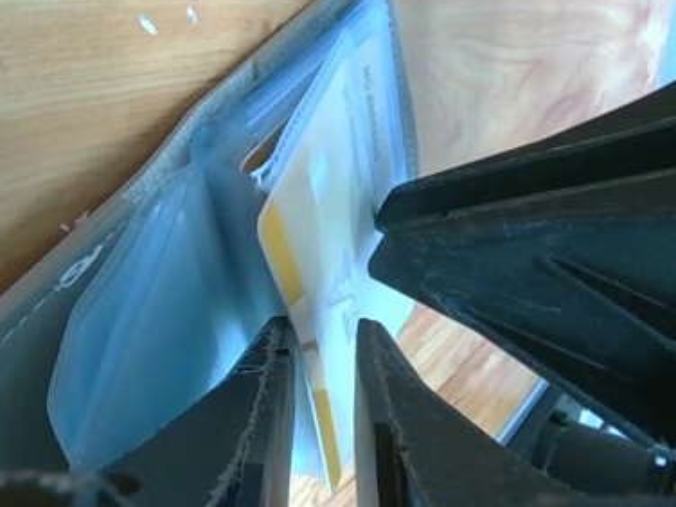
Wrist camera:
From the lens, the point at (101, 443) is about 5.1 in away.
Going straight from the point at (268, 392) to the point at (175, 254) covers 1.7 in.
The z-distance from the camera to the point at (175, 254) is 5.4 in.
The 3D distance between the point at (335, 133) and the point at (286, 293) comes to 1.5 in.
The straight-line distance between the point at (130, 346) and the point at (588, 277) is 3.7 in.
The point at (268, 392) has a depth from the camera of 4.1 in.
